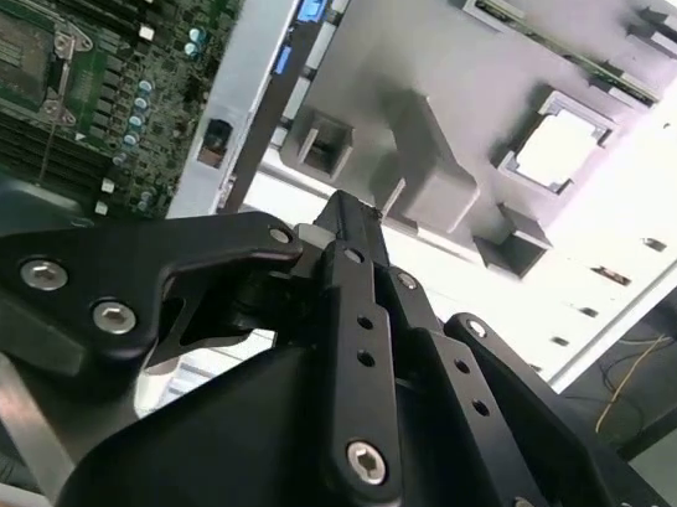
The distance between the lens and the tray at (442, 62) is 32.7 cm.
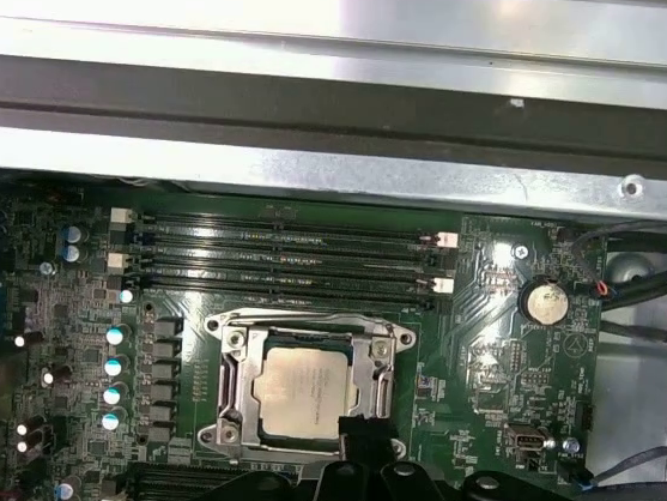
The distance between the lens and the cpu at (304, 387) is 22.9 cm.
